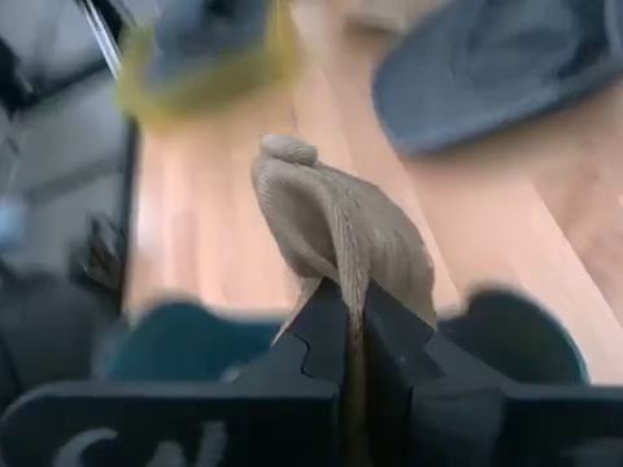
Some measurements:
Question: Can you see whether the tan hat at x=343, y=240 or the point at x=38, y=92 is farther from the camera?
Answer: The point at x=38, y=92

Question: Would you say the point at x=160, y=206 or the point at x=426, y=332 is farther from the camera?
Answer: The point at x=160, y=206

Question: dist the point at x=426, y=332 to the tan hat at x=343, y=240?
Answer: Around 3.3 cm

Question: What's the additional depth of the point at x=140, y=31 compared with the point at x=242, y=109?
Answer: Around 8.8 cm

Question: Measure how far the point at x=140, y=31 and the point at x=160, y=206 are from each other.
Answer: Around 31.1 cm

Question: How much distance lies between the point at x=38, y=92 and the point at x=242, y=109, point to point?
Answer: Around 45.8 cm

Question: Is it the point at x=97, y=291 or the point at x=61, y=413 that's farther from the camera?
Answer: The point at x=97, y=291

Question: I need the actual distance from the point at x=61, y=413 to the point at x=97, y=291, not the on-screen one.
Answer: Around 48.0 cm

